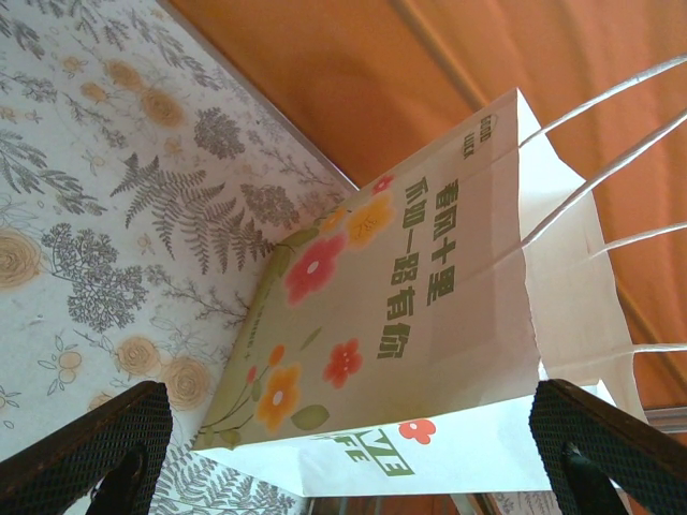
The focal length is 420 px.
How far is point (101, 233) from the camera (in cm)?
31.3
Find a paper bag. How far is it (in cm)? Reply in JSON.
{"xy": [406, 326], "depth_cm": 21.2}
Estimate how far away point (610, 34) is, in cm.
40.5
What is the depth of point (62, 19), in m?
0.351
